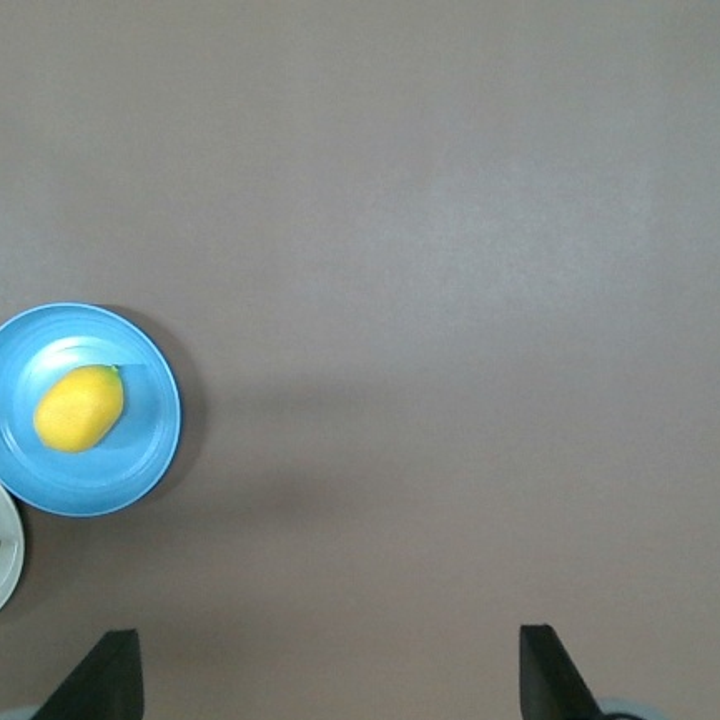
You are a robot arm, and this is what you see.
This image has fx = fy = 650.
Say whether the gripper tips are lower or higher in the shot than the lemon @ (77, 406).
lower

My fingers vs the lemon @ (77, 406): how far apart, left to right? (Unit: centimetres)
left 23.3 centimetres

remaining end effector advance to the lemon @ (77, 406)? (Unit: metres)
about 0.376 metres

